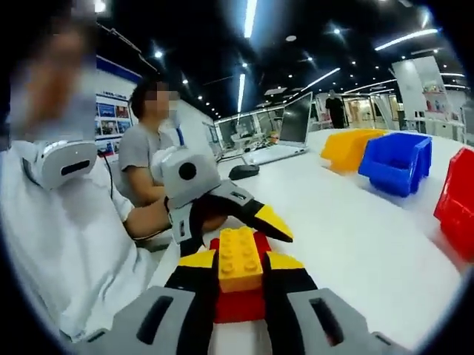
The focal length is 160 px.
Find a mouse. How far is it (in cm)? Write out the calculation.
Location: (241, 171)
Opposite edges: (229, 174), (258, 167)
Span in pixels = sqrt((258 - 229)**2 + (174 - 167)**2) = 30 px
Real span ~ 9.5 cm
Depth = focal length * real span / span in pixels = 160 * 9.5 / 30 = 50.7 cm
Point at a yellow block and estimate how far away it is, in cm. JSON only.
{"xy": [241, 271], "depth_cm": 8.7}
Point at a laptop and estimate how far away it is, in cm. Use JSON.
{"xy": [295, 123], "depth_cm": 68.3}
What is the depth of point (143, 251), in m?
0.319
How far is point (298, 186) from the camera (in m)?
0.320
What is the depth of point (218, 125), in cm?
608.9
